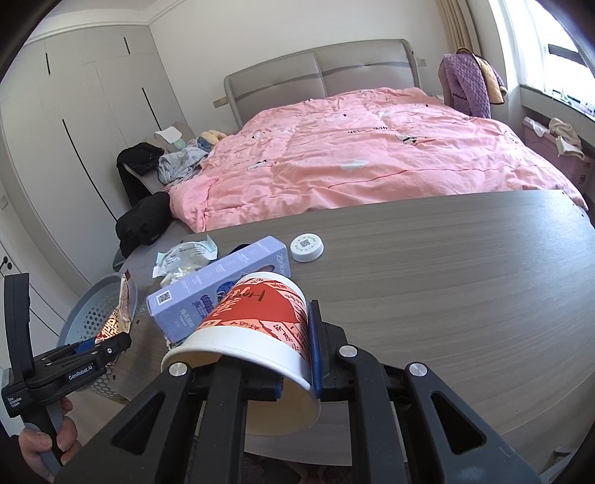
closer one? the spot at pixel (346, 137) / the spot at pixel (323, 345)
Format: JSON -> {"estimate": "spot at pixel (323, 345)"}
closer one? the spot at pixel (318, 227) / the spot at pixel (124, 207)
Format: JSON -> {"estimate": "spot at pixel (318, 227)"}
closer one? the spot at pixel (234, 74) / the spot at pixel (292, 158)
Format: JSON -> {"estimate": "spot at pixel (292, 158)"}
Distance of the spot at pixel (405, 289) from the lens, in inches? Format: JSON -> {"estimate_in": 8.0}
